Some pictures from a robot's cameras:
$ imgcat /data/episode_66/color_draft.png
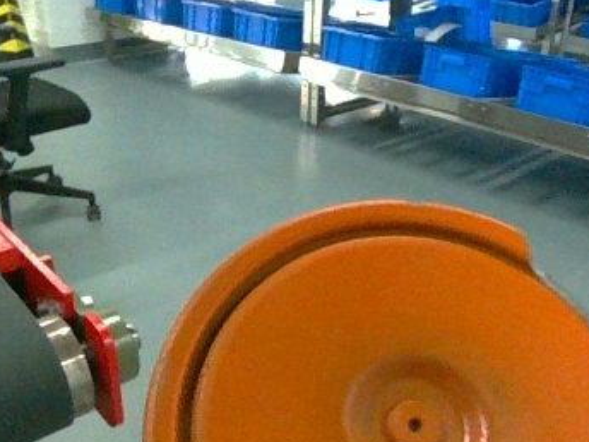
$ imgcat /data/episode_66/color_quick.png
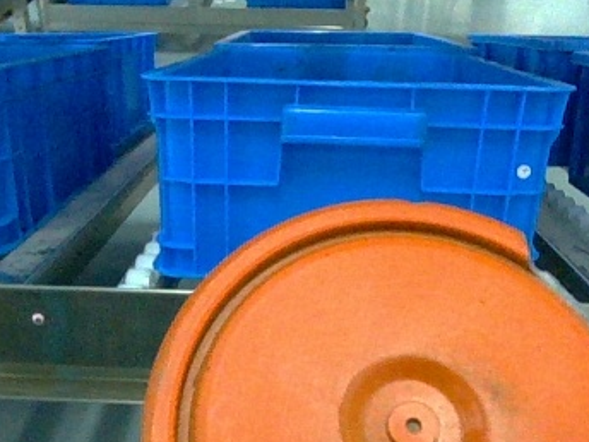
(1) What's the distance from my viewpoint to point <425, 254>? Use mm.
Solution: Around 67 mm.
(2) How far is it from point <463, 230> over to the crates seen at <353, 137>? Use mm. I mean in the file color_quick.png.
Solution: Around 443 mm.
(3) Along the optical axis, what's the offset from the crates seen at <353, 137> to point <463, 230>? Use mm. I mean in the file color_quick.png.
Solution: Around -438 mm.
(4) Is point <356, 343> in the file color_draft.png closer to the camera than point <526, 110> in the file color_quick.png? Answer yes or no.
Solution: Yes.
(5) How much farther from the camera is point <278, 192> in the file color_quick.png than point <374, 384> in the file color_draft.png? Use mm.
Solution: 471 mm.
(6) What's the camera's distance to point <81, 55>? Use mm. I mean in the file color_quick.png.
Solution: Around 813 mm.
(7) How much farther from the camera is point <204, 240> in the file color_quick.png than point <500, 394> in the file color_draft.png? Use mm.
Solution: 485 mm.
